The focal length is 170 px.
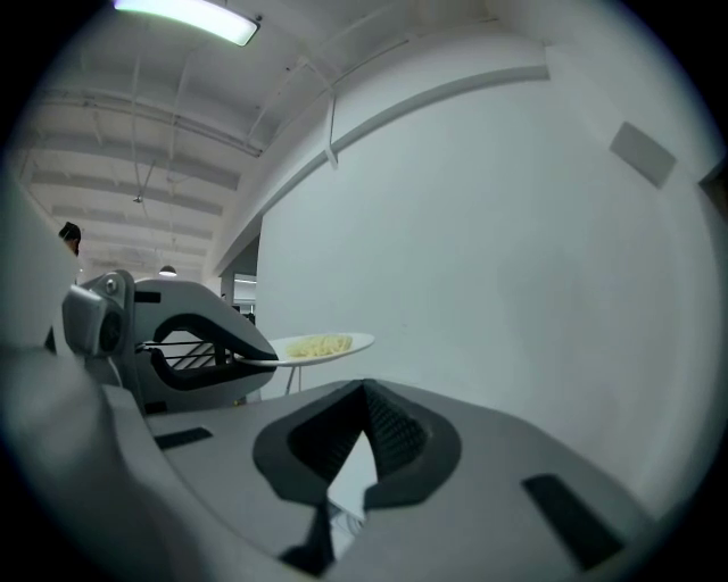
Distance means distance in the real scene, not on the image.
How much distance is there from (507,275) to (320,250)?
81.4 cm

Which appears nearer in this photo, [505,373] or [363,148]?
[505,373]

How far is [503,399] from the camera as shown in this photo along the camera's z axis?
367 mm

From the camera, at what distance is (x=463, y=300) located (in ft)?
1.55

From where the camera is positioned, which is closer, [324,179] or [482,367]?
[482,367]

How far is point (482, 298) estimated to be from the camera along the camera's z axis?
1.441 ft

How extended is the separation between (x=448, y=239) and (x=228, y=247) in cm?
296.4

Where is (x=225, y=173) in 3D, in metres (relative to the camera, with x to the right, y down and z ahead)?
(-2.683, -2.284, 2.388)

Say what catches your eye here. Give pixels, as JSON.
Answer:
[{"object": "plate", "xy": [330, 342]}]

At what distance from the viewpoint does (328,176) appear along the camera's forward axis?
90.7 centimetres

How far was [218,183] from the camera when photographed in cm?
234.1

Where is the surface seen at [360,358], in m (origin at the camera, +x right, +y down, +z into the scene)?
(-0.020, 0.275, 0.677)

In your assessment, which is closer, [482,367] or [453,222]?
[482,367]

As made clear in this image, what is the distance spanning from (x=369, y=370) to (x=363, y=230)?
581mm

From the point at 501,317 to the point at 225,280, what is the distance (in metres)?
5.90

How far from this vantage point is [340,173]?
844mm

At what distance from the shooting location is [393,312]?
2.000 ft

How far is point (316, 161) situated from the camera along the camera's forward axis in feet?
3.12
